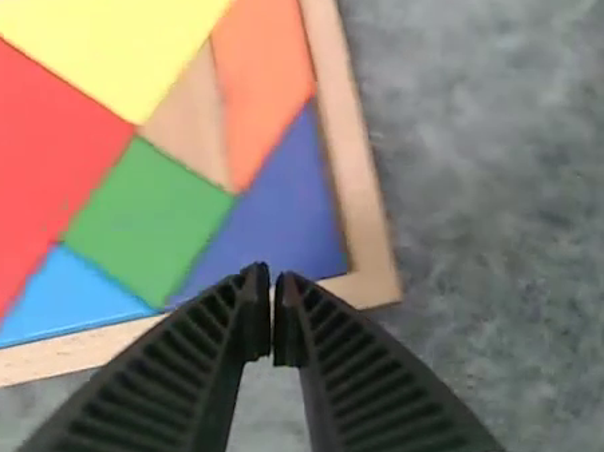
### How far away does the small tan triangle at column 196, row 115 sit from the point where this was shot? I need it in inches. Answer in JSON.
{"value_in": 7.0}

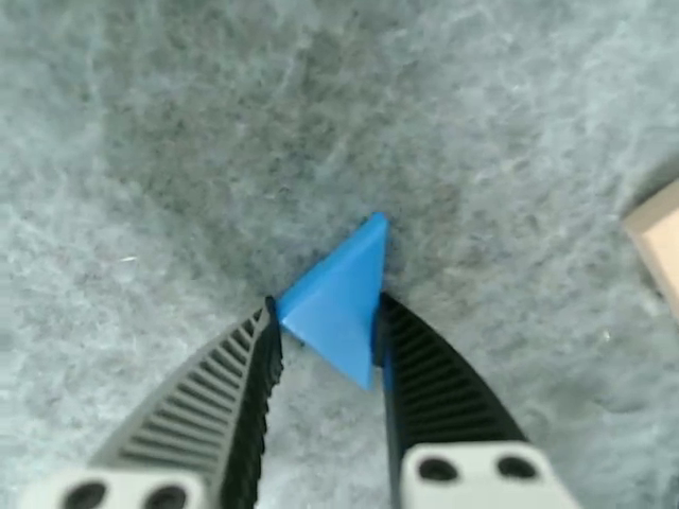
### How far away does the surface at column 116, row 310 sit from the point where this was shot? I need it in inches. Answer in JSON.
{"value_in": 4.8}

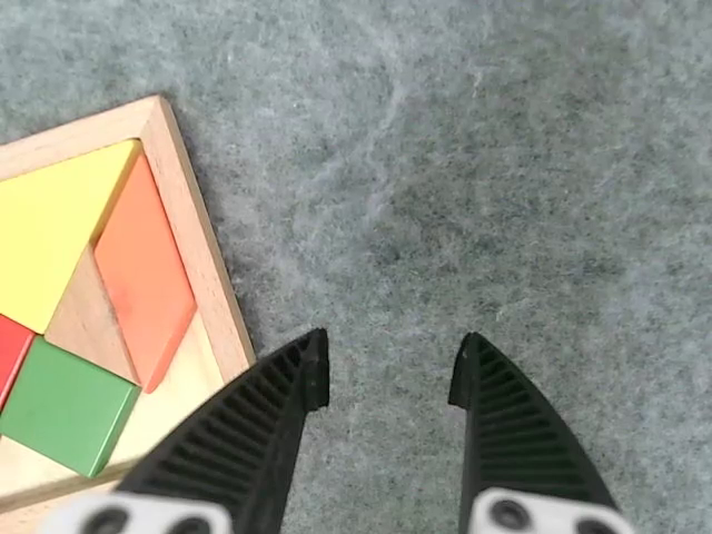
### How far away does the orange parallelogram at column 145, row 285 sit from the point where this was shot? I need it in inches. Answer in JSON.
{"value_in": 6.6}

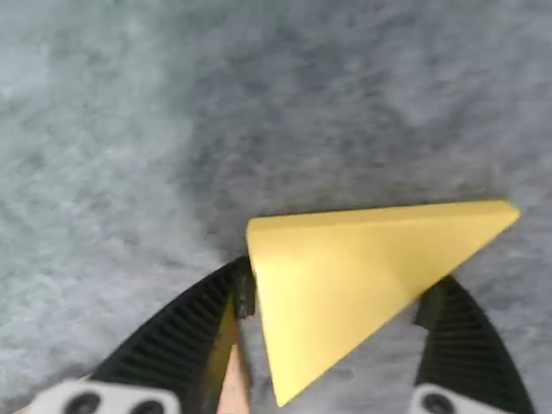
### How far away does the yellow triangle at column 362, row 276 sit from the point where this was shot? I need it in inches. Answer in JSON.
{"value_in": 4.2}

